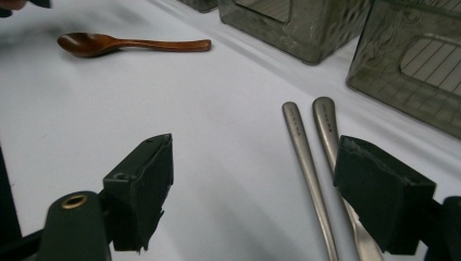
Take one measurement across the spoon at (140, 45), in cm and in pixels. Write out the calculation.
Real size ~ 17.6 cm
Opposite edges: (60, 45), (210, 45)
Size in pixels = 210 - 60 = 150 px
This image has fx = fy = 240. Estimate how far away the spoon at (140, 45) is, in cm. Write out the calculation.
Distance = focal length * real size / size in pixels = 240 * 17.6 / 150 = 28.2 cm
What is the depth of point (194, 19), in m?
0.319
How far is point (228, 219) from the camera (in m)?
0.146
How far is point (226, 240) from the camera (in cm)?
13.8
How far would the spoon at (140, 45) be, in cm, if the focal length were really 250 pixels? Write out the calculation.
Distance = focal length * real size / size in pixels = 250 * 17.6 / 150 = 29.3 cm
